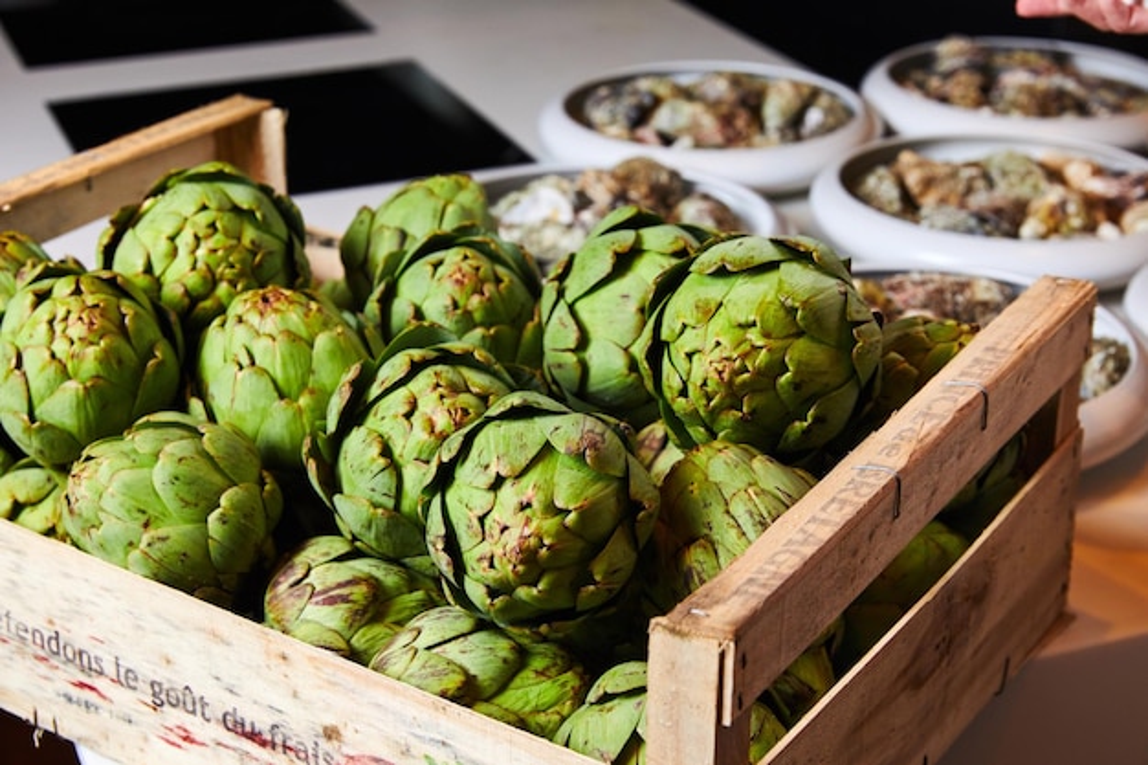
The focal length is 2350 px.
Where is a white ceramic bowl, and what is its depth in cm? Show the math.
Position in the image: (706, 160)
Opposite edges: (538, 123), (879, 134)
Size in the image = √((879 − 538)² + (134 − 123)²) = 341 px
Real size ≈ 25.0 cm
Distance from the camera = focal length × real size ÷ size in the image = 2350 × 25.0 ÷ 341 = 172.3 cm
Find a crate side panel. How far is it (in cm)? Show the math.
Position in the image: (890, 488)
Opposite edges: (655, 661), (1092, 290)
Size in the image = √((1092 − 655)² + (661 − 290)²) = 573 px
Real size ≈ 24.5 cm
Distance from the camera = focal length × real size ÷ size in the image = 2350 × 24.5 ÷ 573 = 100.5 cm
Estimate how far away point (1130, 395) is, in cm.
131.2
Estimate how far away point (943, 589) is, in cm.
105.9
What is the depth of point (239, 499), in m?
1.065
